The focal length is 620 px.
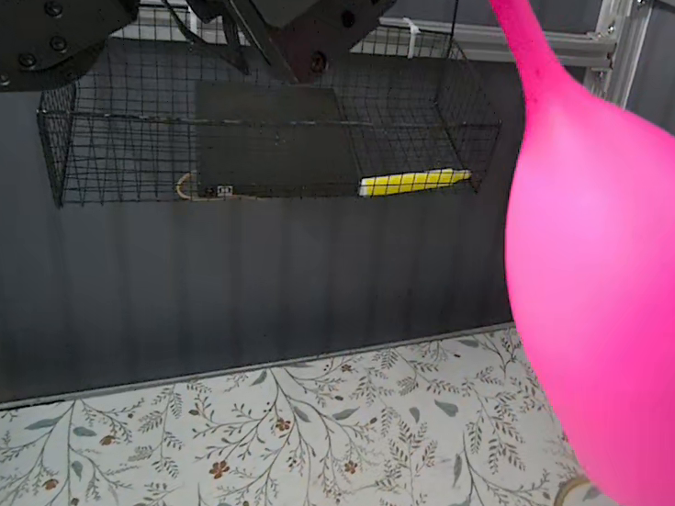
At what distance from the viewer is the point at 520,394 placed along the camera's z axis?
0.750 m

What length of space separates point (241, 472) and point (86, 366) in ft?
0.801

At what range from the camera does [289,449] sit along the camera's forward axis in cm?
68.6

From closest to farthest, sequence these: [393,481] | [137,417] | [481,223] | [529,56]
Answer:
[529,56] < [393,481] < [137,417] < [481,223]

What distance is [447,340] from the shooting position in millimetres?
831

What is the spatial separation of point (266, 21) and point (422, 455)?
0.548m

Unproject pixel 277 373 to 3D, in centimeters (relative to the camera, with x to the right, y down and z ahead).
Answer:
(-5.9, 12.8, 77.5)

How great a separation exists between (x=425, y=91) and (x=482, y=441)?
0.374m

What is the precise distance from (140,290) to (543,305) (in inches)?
26.06

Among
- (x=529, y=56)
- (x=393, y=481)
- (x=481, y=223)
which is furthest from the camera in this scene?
(x=481, y=223)

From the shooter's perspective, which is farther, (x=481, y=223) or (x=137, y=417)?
(x=481, y=223)

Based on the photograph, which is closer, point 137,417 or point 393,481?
point 393,481

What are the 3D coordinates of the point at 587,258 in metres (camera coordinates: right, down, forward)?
(0.063, 0.001, 0.147)

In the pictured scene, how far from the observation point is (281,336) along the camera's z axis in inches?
33.23

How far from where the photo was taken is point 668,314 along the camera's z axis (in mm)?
141

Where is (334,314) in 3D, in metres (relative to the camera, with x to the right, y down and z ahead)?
(0.005, 0.073, 0.846)

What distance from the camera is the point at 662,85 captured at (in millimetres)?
667

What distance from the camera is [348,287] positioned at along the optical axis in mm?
829

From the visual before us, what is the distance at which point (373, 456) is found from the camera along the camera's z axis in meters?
0.679

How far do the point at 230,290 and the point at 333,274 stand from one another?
121 millimetres

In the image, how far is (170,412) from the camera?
726mm

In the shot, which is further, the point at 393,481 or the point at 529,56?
the point at 393,481

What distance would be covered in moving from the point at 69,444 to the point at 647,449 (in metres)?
0.641
